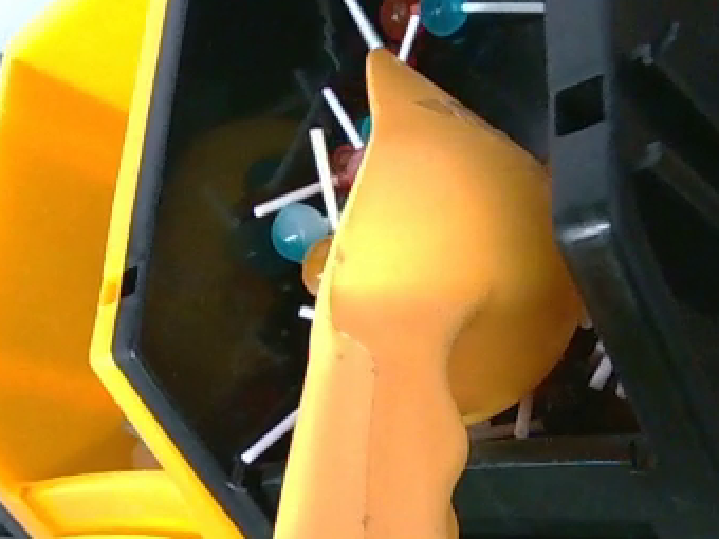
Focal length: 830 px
(1) How far does the camera sit from the point at (320,354)?
Options: 181 mm | 304 mm | 64 mm | 108 mm
Solution: 108 mm
(2) Camera-to-point at (586,510) range?
Options: 279 mm | 608 mm | 128 mm
Solution: 128 mm
(3) Could you check if the point at (652,461) is closer to the camera than 200 mm?
Options: Yes | No
Solution: Yes
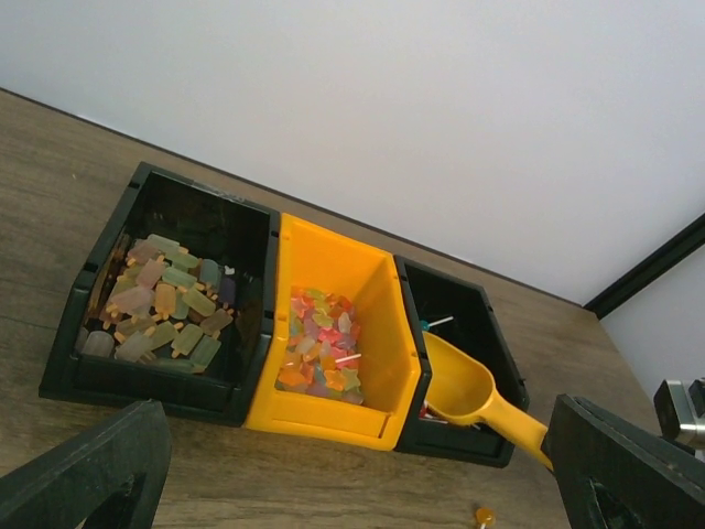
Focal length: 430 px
(4) How far does the camera sit from the point at (404,73)?
Options: 499 mm | 852 mm
Solution: 499 mm
(5) Camera-to-point at (314,75) range?
Options: 487 mm | 878 mm | 270 mm | 150 mm
Solution: 487 mm
(6) Could you check if the point at (681,83) is closer to the camera than 230 mm?
Options: No | Yes
Solution: No
